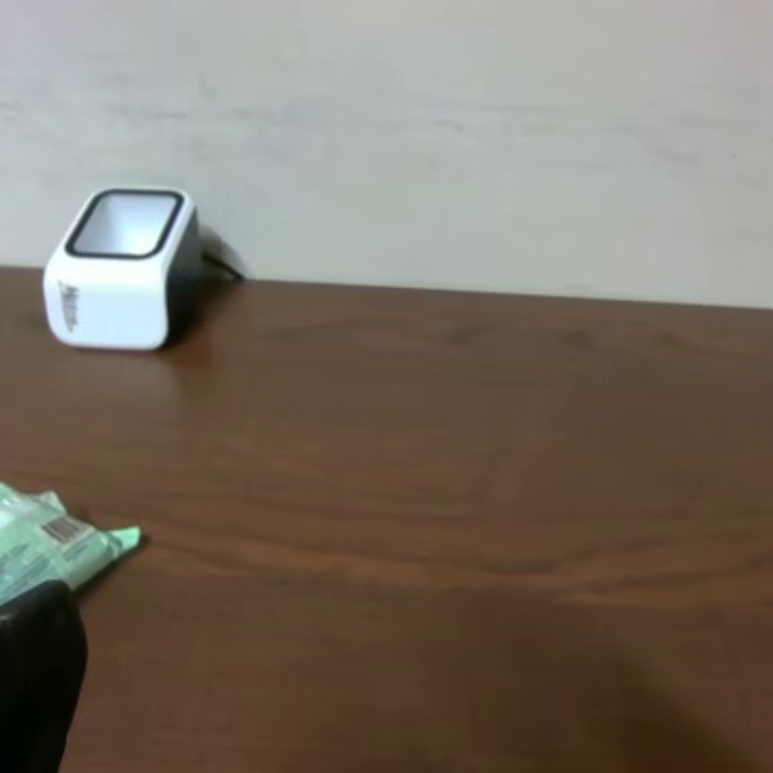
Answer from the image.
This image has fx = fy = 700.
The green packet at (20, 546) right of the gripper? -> no
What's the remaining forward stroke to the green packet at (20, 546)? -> approx. 165 mm
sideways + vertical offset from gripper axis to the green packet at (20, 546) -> left 171 mm, then down 113 mm
